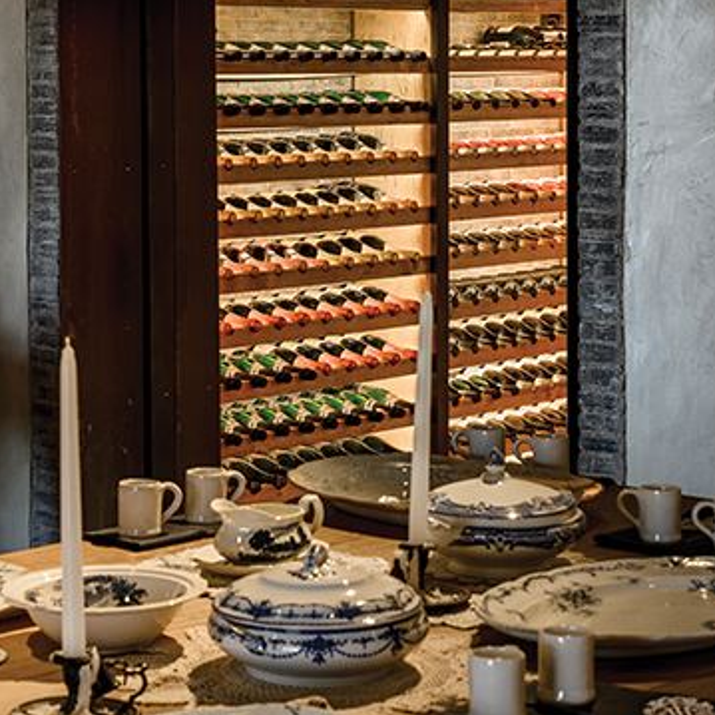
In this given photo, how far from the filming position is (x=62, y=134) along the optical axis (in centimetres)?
450

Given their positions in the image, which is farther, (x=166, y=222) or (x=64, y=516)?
(x=166, y=222)

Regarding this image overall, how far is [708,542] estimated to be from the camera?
94.2 inches

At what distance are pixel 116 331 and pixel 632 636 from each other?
303 centimetres

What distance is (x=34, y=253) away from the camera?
15.2 ft

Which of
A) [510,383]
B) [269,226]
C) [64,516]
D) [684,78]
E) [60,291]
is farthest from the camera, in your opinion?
[510,383]

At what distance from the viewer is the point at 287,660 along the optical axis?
1732mm

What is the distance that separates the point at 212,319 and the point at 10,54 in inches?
37.7

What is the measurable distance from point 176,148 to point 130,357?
2.02 ft

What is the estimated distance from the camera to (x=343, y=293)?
241 inches

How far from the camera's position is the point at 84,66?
4539 millimetres

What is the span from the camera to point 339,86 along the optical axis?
21.6 ft

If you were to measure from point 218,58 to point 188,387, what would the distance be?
1.20 m

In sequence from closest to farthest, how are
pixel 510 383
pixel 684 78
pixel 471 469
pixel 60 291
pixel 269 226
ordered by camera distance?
pixel 471 469 < pixel 684 78 < pixel 60 291 < pixel 269 226 < pixel 510 383

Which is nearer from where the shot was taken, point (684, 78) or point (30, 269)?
point (684, 78)

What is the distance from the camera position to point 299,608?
1.74 m

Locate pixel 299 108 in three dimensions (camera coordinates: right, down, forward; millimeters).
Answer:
(-198, -856, 5632)

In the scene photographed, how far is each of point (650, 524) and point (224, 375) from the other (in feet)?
10.9

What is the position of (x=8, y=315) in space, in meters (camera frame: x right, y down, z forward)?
(-1.01, -0.12, 4.75)

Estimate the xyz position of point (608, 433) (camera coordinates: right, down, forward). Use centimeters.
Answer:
(53, 16, 353)

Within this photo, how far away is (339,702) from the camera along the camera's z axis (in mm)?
1726

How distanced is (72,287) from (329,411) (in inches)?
61.5

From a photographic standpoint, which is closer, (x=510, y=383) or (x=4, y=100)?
(x=4, y=100)
